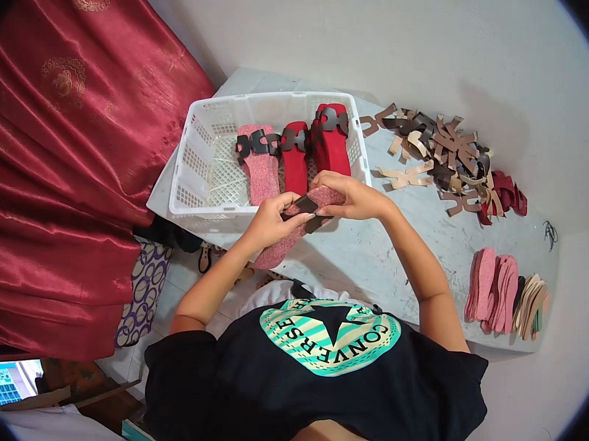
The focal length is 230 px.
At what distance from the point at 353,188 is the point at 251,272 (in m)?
1.105

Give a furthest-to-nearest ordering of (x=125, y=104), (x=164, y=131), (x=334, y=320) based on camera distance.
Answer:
(x=164, y=131), (x=125, y=104), (x=334, y=320)

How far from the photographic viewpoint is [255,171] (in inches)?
24.30

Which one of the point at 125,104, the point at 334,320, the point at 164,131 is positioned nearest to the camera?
the point at 334,320

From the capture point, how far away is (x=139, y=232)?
105.1 centimetres

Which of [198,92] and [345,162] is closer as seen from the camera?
[345,162]

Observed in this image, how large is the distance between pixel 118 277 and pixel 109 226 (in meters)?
0.267

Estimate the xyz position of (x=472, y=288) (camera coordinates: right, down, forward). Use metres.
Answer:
(0.605, 0.232, 0.564)

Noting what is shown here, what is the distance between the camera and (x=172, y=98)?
2.254 ft

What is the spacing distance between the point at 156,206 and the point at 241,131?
0.370 metres

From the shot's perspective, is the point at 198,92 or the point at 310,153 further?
the point at 198,92

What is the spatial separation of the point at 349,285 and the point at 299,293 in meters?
0.220

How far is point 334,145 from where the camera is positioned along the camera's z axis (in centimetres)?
53.3

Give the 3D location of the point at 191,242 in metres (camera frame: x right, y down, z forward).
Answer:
(-0.649, 0.141, 1.319)

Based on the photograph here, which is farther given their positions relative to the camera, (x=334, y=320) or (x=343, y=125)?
(x=343, y=125)

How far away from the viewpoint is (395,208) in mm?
331

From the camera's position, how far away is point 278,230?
336mm

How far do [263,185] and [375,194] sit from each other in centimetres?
36.4

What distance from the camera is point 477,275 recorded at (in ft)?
1.821

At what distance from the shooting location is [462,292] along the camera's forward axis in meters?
0.576

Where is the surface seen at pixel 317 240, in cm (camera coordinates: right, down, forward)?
(6.2, 5.6, 62.3)

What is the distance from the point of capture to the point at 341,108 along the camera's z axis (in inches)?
21.70

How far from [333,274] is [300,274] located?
0.288 ft
